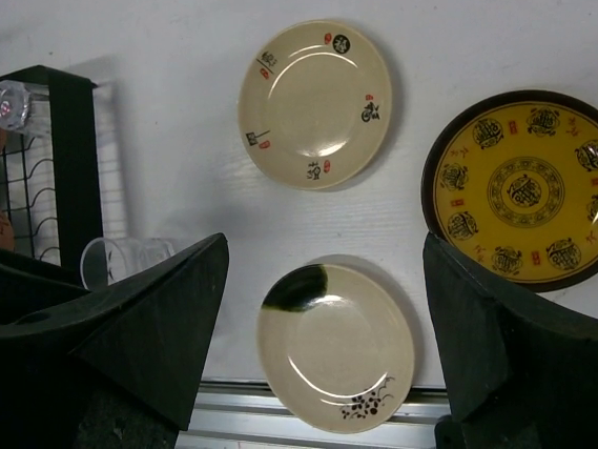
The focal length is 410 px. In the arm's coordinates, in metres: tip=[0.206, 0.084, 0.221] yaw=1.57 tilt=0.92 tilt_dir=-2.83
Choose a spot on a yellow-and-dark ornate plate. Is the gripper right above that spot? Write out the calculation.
Yellow-and-dark ornate plate: pixel (532, 183)
Going straight down, the gripper lands at: (427, 214)
Error right in the image ≈ 0.078 m
Error up in the image ≈ 0.024 m
Image right, in the arm's axes = (cos(yaw), sin(yaw)) = (cos(1.57), sin(1.57)) = (0.001, 1.000)
Image up, in the arm's axes = (-sin(yaw), cos(yaw)) = (-1.000, 0.001)
Move = error right × image right + error up × image up = 0.078 × (0.001, 1.000) + 0.024 × (-1.000, 0.001) = (-0.024, 0.078) m
Target = tip + move = (0.206, 0.084) + (-0.024, 0.078) = (0.182, 0.162) m
Distance to move = √((-0.024)² + 0.078²) = 0.082 m
Lined up (within 0.02 m)? 0.082 ≥ 0.02, so no
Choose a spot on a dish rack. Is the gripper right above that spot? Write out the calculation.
Dish rack: pixel (62, 160)
Going straight down, the gripper lands at: (427, 214)
Error right in the image ≈ -0.361 m
Error up in the image ≈ 0.051 m
Image right, in the arm's axes = (cos(yaw), sin(yaw)) = (cos(1.57), sin(1.57)) = (0.001, 1.000)
Image up, in the arm's axes = (-sin(yaw), cos(yaw)) = (-1.000, 0.001)
Move = error right × image right + error up × image up = -0.361 × (0.001, 1.000) + 0.051 × (-1.000, 0.001) = (-0.051, -0.361) m
Target = tip + move = (0.206, 0.084) + (-0.051, -0.361) = (0.155, -0.277) m
Distance to move = √((-0.051)² + (-0.361)²) = 0.365 m
Lined up (within 0.02 m)? 0.365 ≥ 0.02, so no
